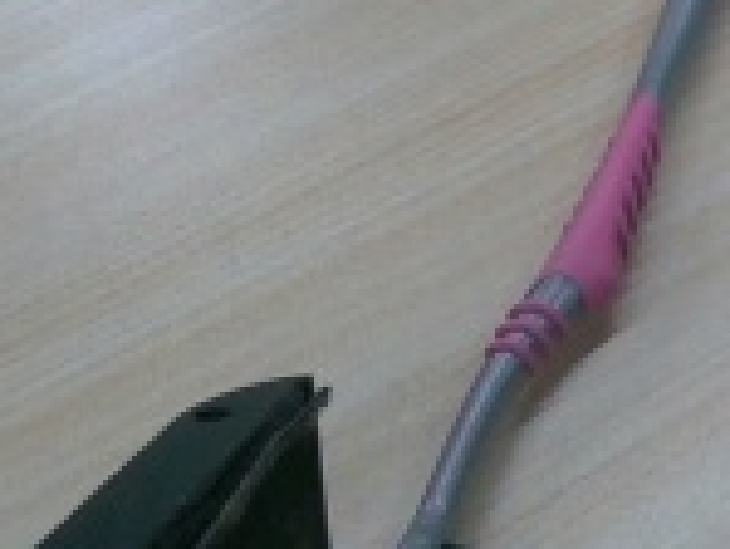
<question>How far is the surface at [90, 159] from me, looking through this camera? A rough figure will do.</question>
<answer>Approx. 0.20 m</answer>
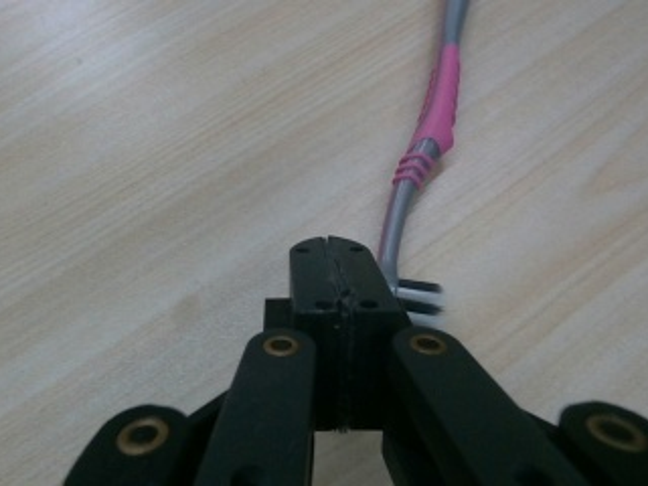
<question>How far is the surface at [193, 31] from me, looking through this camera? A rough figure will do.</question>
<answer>Approx. 0.16 m</answer>
